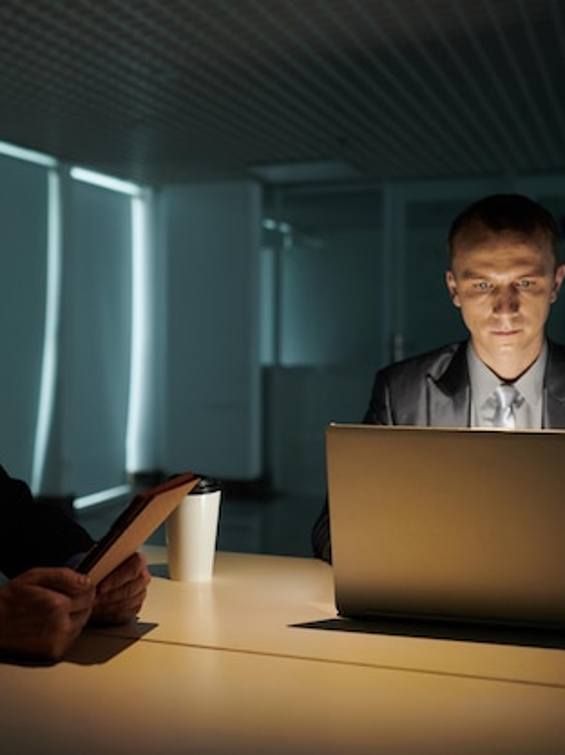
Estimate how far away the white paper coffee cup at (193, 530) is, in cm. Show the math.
Edges: (202, 477), (190, 582)
Actual size ≈ 20.1 cm
Size in the image = √((202 - 190)² + (582 - 477)²) = 106 px
Focal length ≈ 990 px
Depth = focal length · actual size / size in the image = 990 · 20.1 / 106 = 187.7 cm
